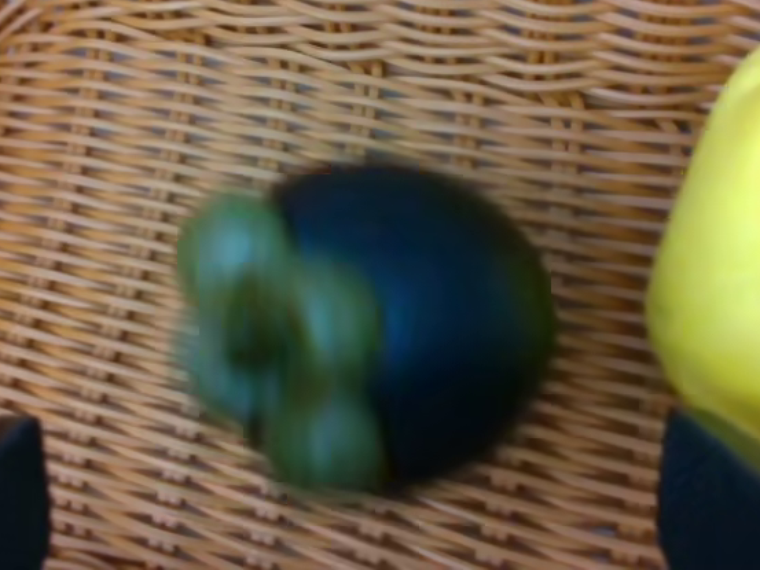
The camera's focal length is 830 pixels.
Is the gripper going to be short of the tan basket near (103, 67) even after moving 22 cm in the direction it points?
No
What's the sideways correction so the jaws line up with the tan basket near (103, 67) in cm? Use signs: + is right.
-6
